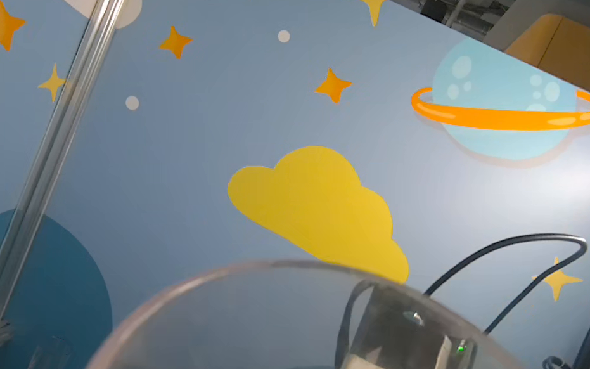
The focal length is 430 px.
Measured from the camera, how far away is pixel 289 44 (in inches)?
29.85

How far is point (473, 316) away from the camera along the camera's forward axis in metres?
0.744

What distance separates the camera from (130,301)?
768 mm

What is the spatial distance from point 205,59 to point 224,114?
0.097 metres

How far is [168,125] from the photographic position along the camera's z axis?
2.510ft

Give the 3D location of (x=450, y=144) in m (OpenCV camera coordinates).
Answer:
(0.268, -0.060, 0.748)

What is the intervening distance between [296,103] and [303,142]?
6.6 cm

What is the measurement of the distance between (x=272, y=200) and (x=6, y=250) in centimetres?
49.8

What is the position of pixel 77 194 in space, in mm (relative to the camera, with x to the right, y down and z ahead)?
(-400, 20, 771)

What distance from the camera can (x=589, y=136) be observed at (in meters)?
0.738

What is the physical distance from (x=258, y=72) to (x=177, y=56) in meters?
0.149

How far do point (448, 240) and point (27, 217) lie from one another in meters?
0.752

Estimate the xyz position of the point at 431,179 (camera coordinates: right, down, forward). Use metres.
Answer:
(0.236, -0.003, 0.749)

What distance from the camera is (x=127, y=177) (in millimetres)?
768

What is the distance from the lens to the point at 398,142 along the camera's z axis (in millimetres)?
751

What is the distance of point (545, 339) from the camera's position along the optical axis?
738 mm

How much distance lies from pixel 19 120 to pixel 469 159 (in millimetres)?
749

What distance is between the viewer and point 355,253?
752mm
